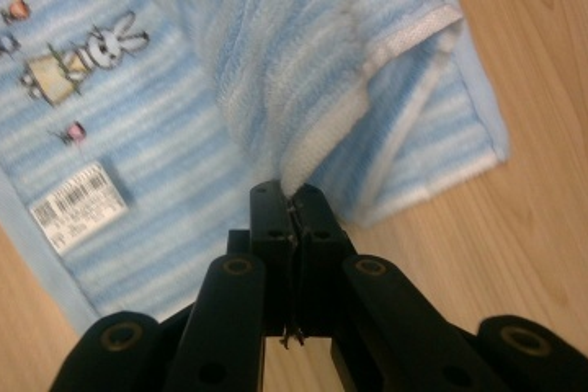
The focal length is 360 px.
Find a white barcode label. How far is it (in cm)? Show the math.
Location: (77, 203)
Edge pixels: (43, 231), (113, 183)
Size in pixels = √((113 − 43)² + (231 − 183)²) = 85 px
Actual size ≈ 3.8 cm
Distance from the camera = focal length × actual size ÷ size in pixels = 360 × 3.8 ÷ 85 = 16.1 cm
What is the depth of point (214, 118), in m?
0.170
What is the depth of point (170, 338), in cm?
6.4
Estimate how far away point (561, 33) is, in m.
0.195
